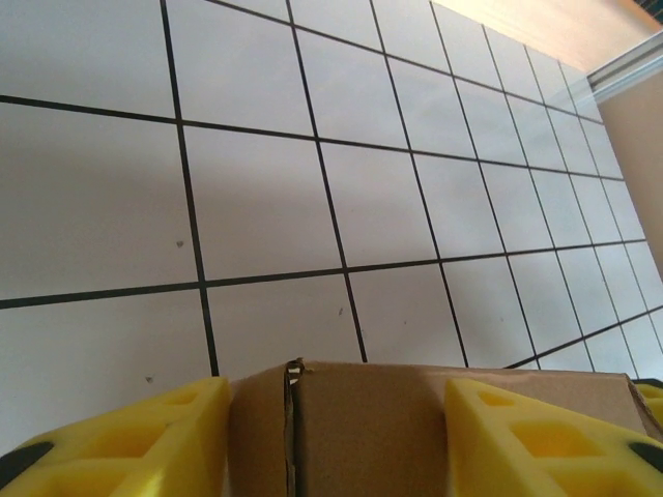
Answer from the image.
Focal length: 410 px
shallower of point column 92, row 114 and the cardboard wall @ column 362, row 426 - the cardboard wall @ column 362, row 426
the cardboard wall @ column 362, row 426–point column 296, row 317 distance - 17.3 centimeters
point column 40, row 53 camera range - 21.2 centimeters
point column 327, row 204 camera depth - 29.2 centimeters
